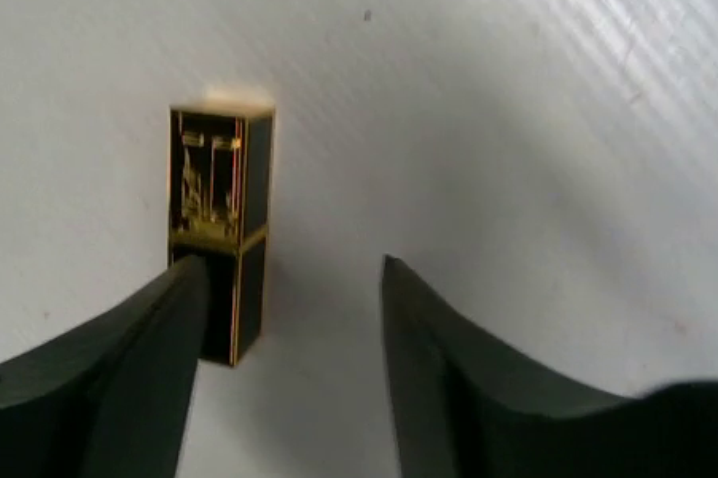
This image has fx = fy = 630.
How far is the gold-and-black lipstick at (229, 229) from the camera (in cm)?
18.5
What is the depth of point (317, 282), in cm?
19.0
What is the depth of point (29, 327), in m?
0.23
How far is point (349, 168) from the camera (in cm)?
17.8
